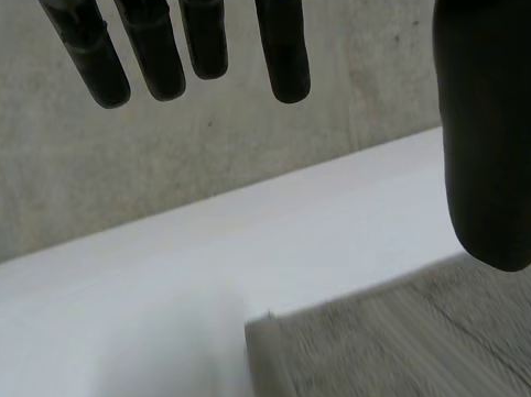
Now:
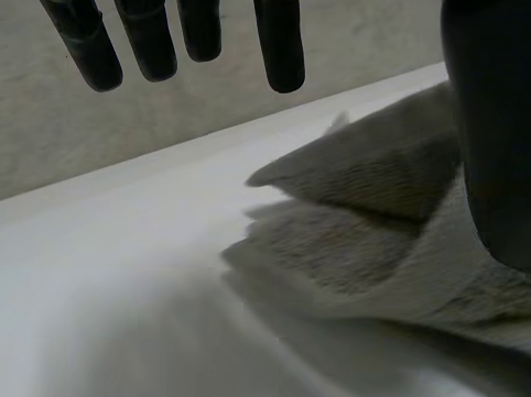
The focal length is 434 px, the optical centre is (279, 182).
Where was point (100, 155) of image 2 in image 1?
[301, 157]
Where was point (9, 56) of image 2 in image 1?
[234, 65]
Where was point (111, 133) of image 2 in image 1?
[312, 136]
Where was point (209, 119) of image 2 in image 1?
[400, 124]
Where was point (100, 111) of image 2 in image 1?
[304, 115]
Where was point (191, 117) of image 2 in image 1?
[383, 121]
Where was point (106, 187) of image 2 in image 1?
[319, 189]
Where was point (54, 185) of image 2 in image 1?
[261, 183]
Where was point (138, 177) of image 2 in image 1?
[348, 181]
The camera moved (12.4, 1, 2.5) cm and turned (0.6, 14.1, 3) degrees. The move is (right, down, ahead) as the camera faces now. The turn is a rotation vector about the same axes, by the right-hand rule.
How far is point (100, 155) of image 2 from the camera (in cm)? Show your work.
Same point in image 1: (301, 157)
Lens distortion: small
Without the rotation = (301, 157) rotated by (-0.6, -14.1, -3) degrees = (192, 163)
Disparity in x = 192 - 100 = 92 px
Pixels from centre = 192 - 279 = -87 px
Depth = (focal length * move right - pixels from centre * move ahead) / disparity = (434 * 12.4 - (-87) * 2.5) / 92 = (5381.6 - (-217.5)) / 92 = 5599.1 / 92 = 60.9 cm
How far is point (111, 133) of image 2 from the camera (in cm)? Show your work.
Same point in image 1: (312, 136)
Lens distortion: small
Without the rotation = (312, 136) rotated by (-0.6, -14.1, -3) degrees = (202, 141)
Disparity in x = 202 - 111 = 91 px
Pixels from centre = 202 - 279 = -77 px
Depth = (focal length * move right - pixels from centre * move ahead) / disparity = (434 * 12.4 - (-77) * 2.5) / 91 = (5381.6 - (-192.5)) / 91 = 5574.1 / 91 = 61.3 cm
